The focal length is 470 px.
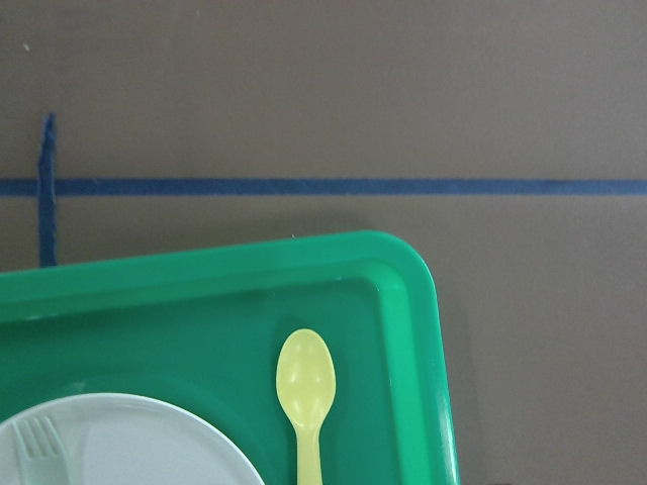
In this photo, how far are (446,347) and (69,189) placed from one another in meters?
0.234

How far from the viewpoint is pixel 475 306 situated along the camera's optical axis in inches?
11.18

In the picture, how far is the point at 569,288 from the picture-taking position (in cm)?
29.2

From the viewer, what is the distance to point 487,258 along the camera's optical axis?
286 mm

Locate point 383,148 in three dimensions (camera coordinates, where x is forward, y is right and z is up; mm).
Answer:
(280, 36, 58)

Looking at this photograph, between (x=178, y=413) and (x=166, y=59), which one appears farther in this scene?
(x=166, y=59)

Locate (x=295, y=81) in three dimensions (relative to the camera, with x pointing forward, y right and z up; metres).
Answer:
(0.275, -0.016, 0.096)

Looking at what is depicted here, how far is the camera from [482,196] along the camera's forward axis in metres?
0.287

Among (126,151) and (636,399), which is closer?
(126,151)

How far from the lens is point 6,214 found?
0.257m

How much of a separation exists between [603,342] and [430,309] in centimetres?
13.1

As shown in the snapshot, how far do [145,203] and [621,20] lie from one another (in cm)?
32.0

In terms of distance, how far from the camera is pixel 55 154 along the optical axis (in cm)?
26.0

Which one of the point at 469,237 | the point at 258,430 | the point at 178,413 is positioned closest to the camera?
the point at 178,413

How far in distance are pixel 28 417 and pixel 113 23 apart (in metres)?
0.215

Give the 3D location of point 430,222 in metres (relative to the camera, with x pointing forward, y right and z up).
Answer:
(0.282, 0.064, 0.013)

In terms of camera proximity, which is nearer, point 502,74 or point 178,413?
point 178,413

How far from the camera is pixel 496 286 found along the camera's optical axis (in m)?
0.286

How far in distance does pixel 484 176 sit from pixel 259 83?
14.6 centimetres

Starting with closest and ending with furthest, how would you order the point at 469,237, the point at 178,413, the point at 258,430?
the point at 178,413
the point at 258,430
the point at 469,237

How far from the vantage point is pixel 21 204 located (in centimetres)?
25.8

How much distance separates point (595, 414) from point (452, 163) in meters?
0.180

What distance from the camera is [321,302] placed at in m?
0.270
